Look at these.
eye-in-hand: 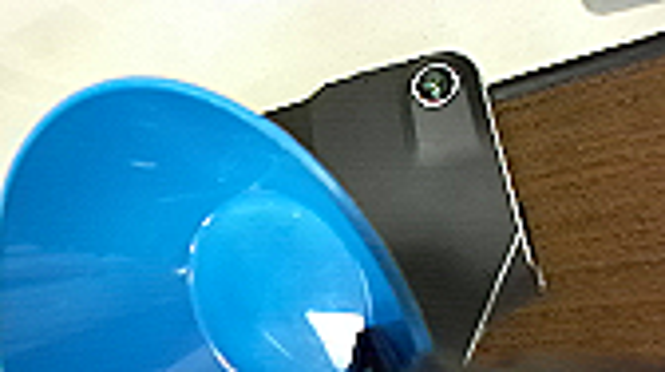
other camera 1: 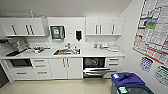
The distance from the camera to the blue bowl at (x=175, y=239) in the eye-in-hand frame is 0.184 meters.
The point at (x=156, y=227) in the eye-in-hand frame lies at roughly 0.177 meters from the camera.
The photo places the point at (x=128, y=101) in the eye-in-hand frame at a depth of 0.130 meters.
